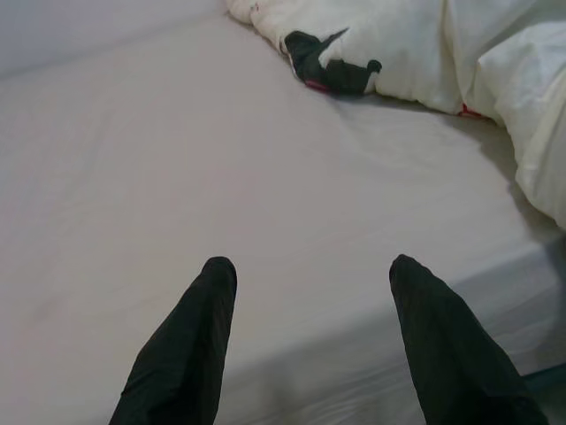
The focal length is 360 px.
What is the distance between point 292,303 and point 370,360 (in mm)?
64

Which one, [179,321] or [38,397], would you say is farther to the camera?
[38,397]

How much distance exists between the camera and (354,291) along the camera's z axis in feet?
0.826

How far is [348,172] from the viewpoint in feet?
1.085

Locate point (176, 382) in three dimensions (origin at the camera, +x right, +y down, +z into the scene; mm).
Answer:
(-18, 29, 60)

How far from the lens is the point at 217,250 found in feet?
0.980

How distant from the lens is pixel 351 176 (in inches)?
12.85

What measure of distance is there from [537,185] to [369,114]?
0.599ft

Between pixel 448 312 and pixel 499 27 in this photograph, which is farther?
pixel 499 27

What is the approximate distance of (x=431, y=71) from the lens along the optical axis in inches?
13.35

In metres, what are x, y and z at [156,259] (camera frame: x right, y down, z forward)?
(-0.109, 0.041, 0.304)

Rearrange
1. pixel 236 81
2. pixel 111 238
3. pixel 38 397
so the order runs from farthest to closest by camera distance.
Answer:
1. pixel 236 81
2. pixel 111 238
3. pixel 38 397

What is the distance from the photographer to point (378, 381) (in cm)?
25.0

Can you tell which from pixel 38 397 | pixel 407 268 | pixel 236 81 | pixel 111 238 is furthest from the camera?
pixel 236 81

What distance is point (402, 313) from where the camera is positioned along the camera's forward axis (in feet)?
0.305

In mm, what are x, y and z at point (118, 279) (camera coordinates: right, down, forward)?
(-139, 56, 298)

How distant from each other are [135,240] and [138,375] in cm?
28.6

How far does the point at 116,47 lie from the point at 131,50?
0.209 feet

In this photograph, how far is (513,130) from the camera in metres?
0.277

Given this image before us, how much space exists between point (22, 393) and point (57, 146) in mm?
360

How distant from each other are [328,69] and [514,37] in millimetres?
184

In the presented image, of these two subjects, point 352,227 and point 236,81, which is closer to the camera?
point 352,227

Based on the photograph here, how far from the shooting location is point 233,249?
0.971ft
